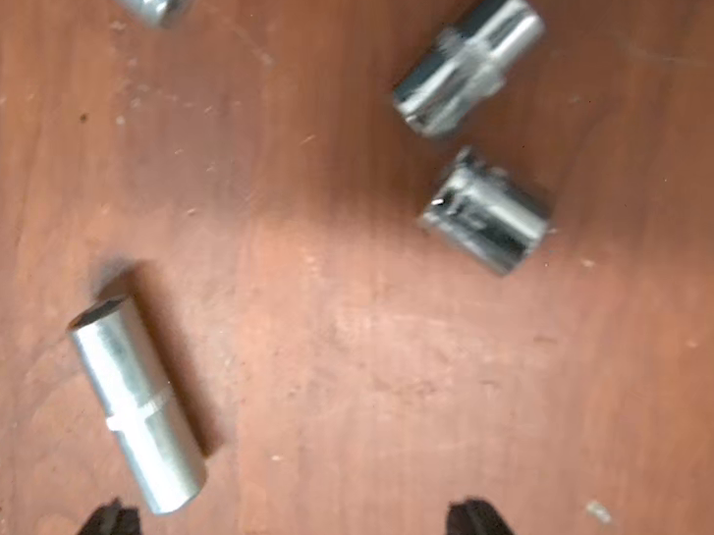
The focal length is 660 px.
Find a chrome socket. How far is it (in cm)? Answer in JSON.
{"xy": [482, 210], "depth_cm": 12.8}
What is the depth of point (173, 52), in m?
0.150
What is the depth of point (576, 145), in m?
0.139
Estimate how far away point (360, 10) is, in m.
0.140
